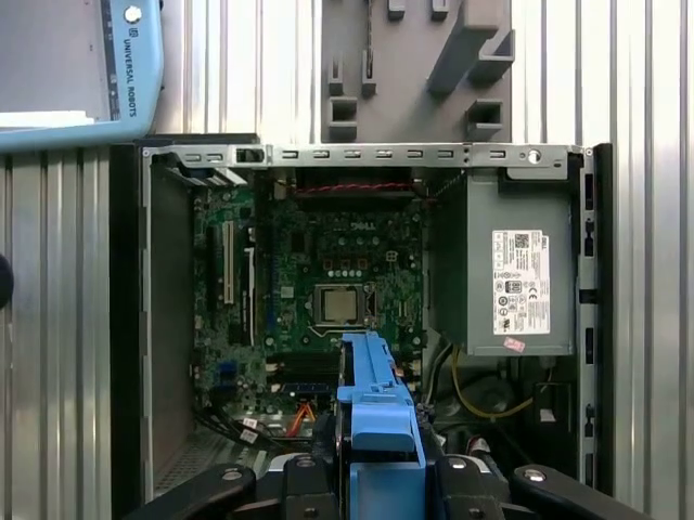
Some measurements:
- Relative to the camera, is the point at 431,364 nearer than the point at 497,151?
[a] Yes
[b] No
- b
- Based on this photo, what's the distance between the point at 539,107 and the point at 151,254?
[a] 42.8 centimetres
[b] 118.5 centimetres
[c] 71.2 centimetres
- a
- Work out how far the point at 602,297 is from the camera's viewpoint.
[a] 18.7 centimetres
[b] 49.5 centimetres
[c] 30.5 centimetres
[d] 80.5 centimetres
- c
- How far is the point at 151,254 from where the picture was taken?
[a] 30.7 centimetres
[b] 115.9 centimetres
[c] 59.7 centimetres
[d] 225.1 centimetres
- a
